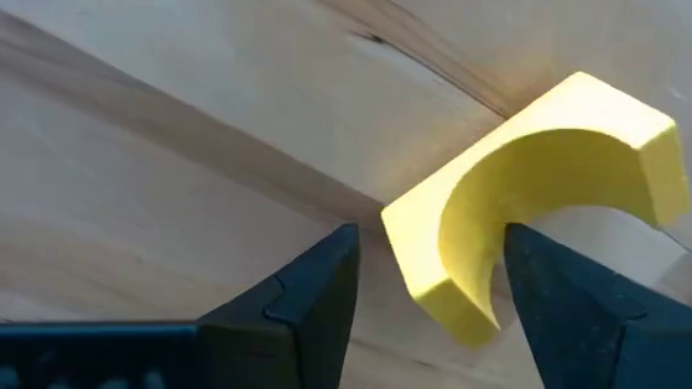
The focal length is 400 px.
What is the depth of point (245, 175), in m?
0.101
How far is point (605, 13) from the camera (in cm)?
10.0
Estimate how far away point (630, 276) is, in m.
0.138
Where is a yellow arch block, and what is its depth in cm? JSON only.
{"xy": [586, 150], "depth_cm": 8.9}
